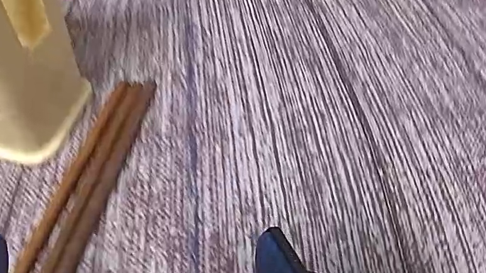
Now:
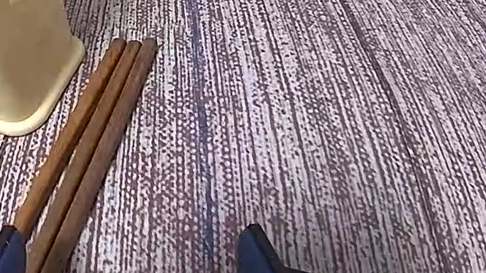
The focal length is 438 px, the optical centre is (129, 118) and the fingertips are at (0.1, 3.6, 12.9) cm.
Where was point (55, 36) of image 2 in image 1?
[66, 79]
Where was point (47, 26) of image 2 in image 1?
[59, 70]
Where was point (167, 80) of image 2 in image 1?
[163, 116]
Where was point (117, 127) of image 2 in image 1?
[119, 157]
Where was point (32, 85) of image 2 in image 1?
[45, 121]
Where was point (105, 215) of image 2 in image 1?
[107, 232]
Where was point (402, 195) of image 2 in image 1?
[371, 211]
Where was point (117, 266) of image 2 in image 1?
out of view
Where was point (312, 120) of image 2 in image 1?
[290, 147]
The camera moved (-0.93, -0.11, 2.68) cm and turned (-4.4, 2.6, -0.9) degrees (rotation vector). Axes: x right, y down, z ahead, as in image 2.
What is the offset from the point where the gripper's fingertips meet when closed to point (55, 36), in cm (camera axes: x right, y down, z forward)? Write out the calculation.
Same point in image 1: (66, 79)
Lens distortion: small
Without the rotation = (66, 79) rotated by (4.4, -2.6, 0.9) degrees = (46, 43)
Parallax in x = 46 - 55 = -9 px, too small to triangulate
Estimated depth ≈ 18.9 cm
Right of the camera = (x - centre x) * depth / focal length = (55 - 129) * 18.9 / 438 = -3.2 cm
Down from the camera = (y - centre y) * depth / focal length = (36 - 118) * 18.9 / 438 = -3.5 cm
Offset = (right, down, depth) - fingertips = (-3.2, -3.5, 18.9) - (0.1, 3.6, 12.9) = (-3.3, -7.1, 6.0) cm
Between the fingers? no
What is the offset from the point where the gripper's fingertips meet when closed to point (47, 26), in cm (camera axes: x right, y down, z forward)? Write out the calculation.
Same point in image 1: (59, 70)
Lens distortion: small
Without the rotation = (59, 70) rotated by (4.4, -2.6, 0.9) degrees = (39, 34)
Parallax in x = 39 - 47 = -8 px, too small to triangulate
Estimated depth ≈ 18.2 cm
Right of the camera = (x - centre x) * depth / focal length = (47 - 129) * 18.2 / 438 = -3.4 cm
Down from the camera = (y - centre y) * depth / focal length = (26 - 118) * 18.2 / 438 = -3.8 cm
Offset = (right, down, depth) - fingertips = (-3.4, -3.8, 18.2) - (0.1, 3.6, 12.9) = (-3.5, -7.4, 5.3) cm
Between the fingers? no
